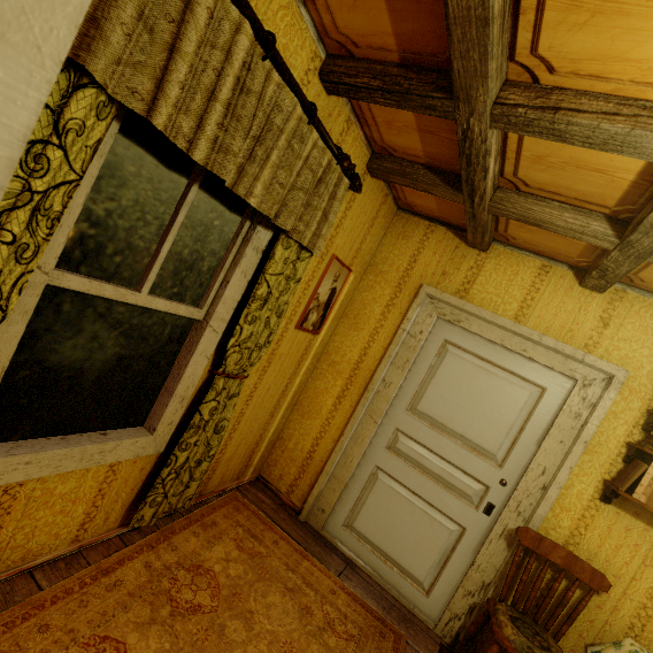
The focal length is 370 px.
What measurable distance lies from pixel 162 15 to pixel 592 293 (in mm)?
3039

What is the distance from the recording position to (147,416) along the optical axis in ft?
6.81

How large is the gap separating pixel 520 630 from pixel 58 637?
97.8 inches

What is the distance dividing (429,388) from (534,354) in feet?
2.69

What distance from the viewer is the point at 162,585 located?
2.01 meters

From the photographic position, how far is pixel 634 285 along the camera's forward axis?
2668 mm

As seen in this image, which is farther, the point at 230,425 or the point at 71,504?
the point at 230,425

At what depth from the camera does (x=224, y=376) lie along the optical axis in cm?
221

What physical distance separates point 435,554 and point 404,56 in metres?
3.30

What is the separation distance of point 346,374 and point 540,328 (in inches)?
62.6

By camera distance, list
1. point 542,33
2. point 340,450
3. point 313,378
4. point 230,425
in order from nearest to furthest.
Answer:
1. point 542,33
2. point 230,425
3. point 340,450
4. point 313,378

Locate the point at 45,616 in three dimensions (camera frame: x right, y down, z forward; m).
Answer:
(-1.25, 1.28, 1.59)

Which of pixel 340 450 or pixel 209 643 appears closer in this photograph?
pixel 209 643

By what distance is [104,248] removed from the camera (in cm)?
144

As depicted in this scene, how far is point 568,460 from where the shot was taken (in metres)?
2.63

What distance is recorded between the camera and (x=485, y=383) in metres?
2.99

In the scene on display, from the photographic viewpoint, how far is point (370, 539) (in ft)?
10.3

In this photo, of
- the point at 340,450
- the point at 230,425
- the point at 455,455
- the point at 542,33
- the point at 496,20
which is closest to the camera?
the point at 496,20

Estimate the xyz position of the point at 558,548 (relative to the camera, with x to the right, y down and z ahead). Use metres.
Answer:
(1.52, 1.46, 2.49)

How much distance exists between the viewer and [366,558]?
3129 millimetres

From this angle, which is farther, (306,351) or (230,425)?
(306,351)

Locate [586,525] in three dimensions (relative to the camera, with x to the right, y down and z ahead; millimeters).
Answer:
(1763, 1355, 2580)

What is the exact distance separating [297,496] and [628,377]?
2748 millimetres
